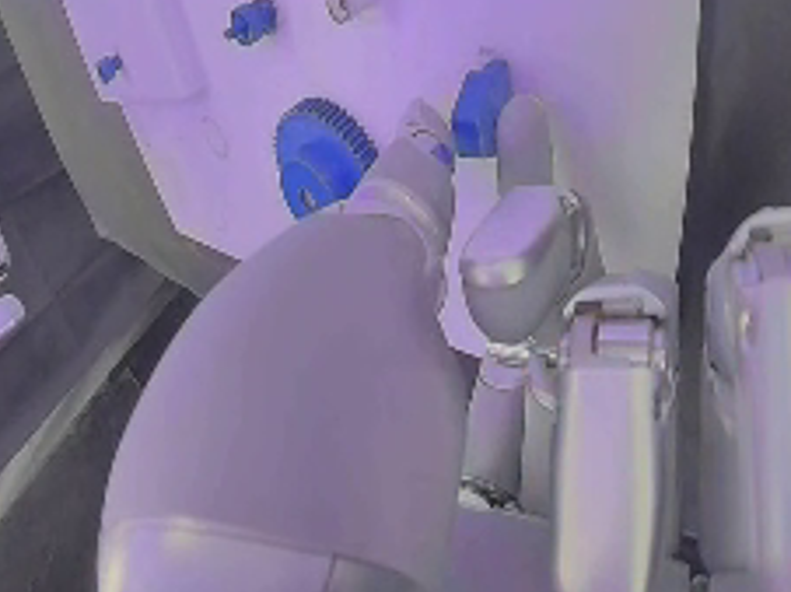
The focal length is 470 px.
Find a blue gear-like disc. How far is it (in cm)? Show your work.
Pixel: (316, 148)
Endpoints: (283, 187), (352, 118)
Size in pixels = √((352 − 283)² + (187 − 118)²) = 98 px
Physical size ≈ 4.1 cm
Depth = focal length × physical size / size in pixels = 470 × 4.1 / 98 = 19.7 cm
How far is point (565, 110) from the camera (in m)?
0.136
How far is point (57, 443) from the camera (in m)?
0.909
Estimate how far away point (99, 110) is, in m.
0.376
